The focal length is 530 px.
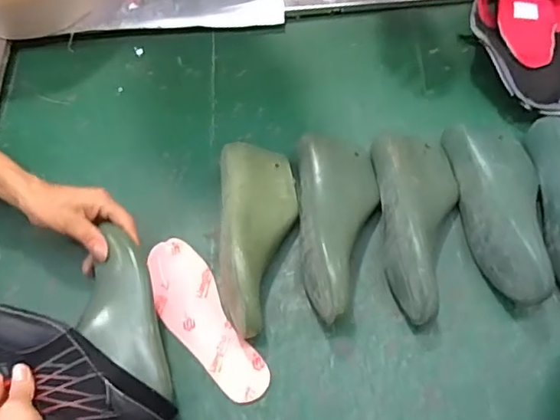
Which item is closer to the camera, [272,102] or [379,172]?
[379,172]

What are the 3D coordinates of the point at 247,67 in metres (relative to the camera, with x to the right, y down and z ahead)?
(-0.049, -0.212, 0.782)

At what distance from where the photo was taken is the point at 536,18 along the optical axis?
2.446 ft

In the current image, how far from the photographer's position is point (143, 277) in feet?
1.94

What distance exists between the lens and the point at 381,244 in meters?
0.64

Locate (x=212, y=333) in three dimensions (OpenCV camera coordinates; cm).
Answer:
(-7.8, 14.4, 61.3)

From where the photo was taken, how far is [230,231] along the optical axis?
1.935ft

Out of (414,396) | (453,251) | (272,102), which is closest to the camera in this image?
(414,396)

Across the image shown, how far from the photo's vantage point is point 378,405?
56.7 cm

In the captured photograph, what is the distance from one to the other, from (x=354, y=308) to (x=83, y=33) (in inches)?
23.11

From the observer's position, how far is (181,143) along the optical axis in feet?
2.43

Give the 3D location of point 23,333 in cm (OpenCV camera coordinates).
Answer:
(-25.0, 12.1, 51.5)

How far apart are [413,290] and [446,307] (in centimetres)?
6.8

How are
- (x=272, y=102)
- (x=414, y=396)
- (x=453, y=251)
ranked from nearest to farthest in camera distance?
(x=414, y=396) < (x=453, y=251) < (x=272, y=102)

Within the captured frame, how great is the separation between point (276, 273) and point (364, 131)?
0.24 metres

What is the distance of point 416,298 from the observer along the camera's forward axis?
0.57 metres

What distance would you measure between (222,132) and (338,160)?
0.594 feet

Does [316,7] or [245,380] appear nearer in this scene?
[245,380]

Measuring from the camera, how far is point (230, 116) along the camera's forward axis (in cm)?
75.3

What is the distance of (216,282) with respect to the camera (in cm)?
64.2

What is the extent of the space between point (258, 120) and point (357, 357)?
353 mm

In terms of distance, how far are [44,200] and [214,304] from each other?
22.5 cm

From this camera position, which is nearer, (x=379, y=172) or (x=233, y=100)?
(x=379, y=172)
